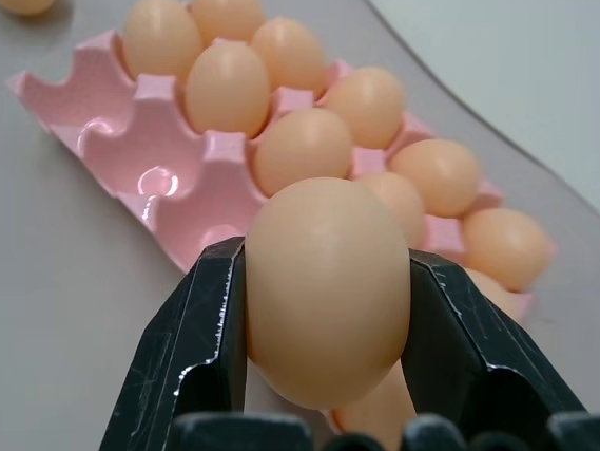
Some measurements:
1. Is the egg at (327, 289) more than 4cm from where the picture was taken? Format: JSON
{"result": true}
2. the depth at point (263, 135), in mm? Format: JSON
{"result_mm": 186}
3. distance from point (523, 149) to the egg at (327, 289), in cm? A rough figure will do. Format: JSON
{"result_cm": 25}
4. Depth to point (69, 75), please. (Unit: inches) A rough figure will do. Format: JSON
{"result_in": 8}
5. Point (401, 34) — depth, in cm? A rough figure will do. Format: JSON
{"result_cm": 31}
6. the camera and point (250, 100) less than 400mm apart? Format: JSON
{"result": true}
